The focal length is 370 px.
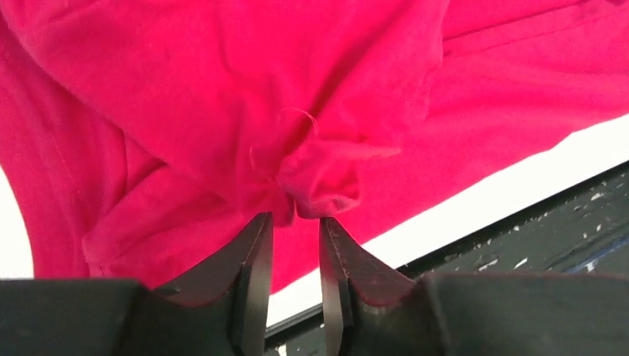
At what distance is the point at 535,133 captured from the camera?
27.1 cm

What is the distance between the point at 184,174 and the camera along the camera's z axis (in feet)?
0.57

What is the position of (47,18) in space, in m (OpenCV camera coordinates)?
(-0.101, -0.060, 0.136)

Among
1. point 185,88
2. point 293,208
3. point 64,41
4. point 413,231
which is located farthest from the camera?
point 413,231

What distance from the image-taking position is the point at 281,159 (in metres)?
0.19

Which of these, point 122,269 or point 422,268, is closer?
point 122,269

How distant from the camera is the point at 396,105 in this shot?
203mm

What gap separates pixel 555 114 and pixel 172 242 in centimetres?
27.3

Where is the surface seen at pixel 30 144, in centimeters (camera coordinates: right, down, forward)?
(-12.8, -1.5, 16.1)

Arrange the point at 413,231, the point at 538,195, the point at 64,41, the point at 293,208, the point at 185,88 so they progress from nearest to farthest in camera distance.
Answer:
the point at 64,41 → the point at 185,88 → the point at 293,208 → the point at 413,231 → the point at 538,195

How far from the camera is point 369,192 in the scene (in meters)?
0.23

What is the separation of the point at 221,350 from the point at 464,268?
0.25m

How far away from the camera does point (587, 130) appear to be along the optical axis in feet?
0.99

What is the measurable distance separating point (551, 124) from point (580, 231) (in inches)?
4.12

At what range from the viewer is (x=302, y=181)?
0.18 m

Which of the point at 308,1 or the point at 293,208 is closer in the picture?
the point at 308,1

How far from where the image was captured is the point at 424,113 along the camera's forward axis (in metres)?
0.23

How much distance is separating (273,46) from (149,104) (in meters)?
0.06

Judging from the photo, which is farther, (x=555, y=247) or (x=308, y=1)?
(x=555, y=247)

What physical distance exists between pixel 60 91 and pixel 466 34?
231 mm

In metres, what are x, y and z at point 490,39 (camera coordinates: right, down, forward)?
(0.114, -0.090, 0.245)

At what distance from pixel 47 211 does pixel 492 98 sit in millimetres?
265

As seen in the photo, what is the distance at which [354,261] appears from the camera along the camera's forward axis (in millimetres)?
95
